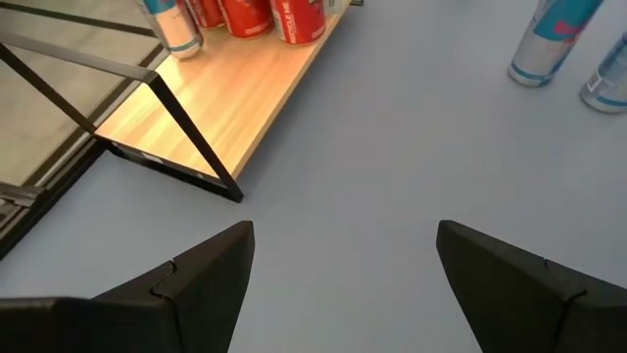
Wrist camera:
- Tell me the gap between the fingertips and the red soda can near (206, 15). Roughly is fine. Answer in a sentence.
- I'd put it at 43cm.
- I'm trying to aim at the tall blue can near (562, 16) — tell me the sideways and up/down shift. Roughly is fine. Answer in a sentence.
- Move 24cm to the right and 10cm up.
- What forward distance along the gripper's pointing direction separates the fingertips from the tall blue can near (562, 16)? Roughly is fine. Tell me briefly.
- About 26cm along the axis.
